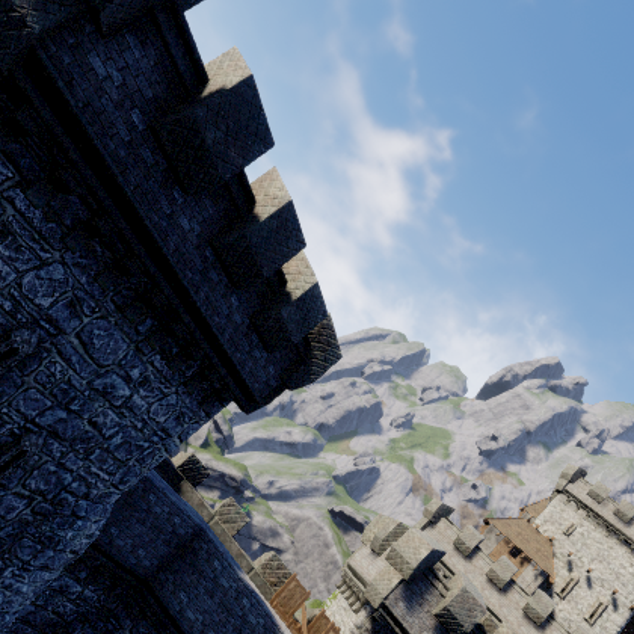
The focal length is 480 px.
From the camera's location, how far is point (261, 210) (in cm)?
948

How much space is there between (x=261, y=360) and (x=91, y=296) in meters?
4.89

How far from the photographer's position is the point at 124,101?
6.91m

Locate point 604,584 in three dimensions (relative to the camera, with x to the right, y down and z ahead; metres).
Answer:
(26.06, 24.59, 47.74)

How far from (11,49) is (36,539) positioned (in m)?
10.4

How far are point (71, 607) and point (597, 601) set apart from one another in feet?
159

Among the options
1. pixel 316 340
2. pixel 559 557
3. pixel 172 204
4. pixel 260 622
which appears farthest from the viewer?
pixel 559 557

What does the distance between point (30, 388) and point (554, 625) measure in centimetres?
4056

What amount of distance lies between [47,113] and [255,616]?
16960 mm

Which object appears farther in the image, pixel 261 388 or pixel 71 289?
pixel 261 388

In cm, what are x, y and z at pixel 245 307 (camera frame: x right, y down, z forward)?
(-171, -24, 1100)

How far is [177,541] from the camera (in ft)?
54.8

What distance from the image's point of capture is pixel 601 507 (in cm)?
5111

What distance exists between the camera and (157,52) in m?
6.87

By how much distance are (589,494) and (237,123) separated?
185 ft

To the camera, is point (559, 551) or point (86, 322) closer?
point (86, 322)

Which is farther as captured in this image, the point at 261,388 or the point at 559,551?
the point at 559,551

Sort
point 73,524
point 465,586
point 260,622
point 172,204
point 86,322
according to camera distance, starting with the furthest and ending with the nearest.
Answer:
point 465,586 > point 260,622 > point 73,524 > point 86,322 > point 172,204

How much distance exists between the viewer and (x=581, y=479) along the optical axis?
5306cm

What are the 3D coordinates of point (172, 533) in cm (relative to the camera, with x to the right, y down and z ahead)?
(-508, 748, 1646)

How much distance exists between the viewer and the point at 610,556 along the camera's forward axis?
49.0m

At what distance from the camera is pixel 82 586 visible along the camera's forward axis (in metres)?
15.6

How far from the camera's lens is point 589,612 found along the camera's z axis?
153ft
